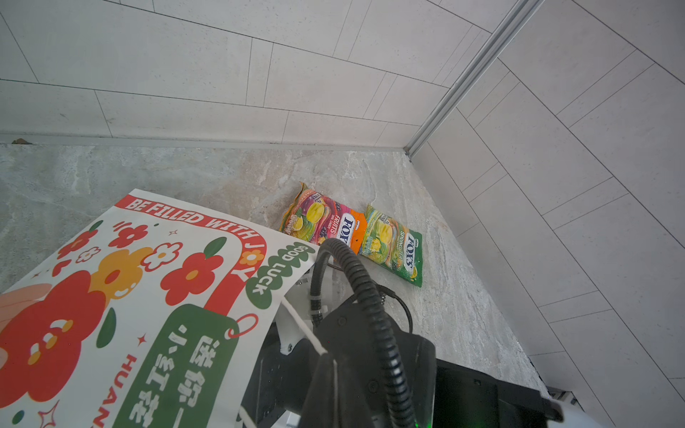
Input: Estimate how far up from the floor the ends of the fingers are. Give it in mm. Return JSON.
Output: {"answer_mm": 301}
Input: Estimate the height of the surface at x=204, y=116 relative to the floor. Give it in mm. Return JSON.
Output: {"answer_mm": 37}
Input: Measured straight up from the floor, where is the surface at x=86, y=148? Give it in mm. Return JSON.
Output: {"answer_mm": 0}
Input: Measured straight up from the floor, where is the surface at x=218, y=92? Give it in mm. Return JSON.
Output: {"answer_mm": 91}
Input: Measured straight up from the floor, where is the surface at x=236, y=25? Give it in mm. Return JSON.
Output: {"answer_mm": 201}
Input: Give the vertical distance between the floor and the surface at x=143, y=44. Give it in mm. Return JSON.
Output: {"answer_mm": 148}
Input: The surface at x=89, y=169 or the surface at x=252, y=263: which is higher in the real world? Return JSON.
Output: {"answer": "surface at x=252, y=263"}
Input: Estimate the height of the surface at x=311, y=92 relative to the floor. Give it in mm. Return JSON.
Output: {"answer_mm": 117}
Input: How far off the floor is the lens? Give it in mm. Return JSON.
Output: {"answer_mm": 400}
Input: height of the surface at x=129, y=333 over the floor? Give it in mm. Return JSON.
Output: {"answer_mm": 234}
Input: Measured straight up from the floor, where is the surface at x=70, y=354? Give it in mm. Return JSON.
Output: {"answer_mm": 226}
